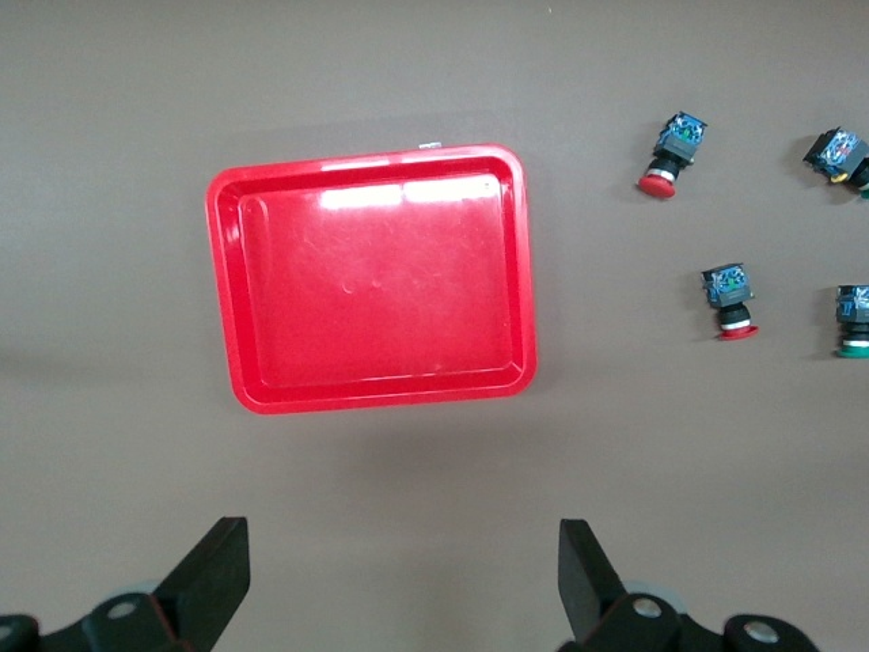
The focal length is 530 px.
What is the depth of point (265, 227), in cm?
57.0
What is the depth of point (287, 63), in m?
0.547
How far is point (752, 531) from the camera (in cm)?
61.2
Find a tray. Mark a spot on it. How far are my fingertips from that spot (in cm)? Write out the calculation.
Where the fingertips would meet: pixel (405, 530), depth ≈ 16.4 cm
Tray: pixel (372, 272), depth ≈ 57.5 cm
Forward = object depth − fingertip depth = 57.5 − 16.4 = 41.1 cm
Right of the fingertips ≈ -6.2 cm
Down from the fingertips ≈ -12.7 cm
Straight-line distance = √(forward² + right² + down²) = √(41.1² + (-6.2)² + (-12.7)²) = 43.5 cm
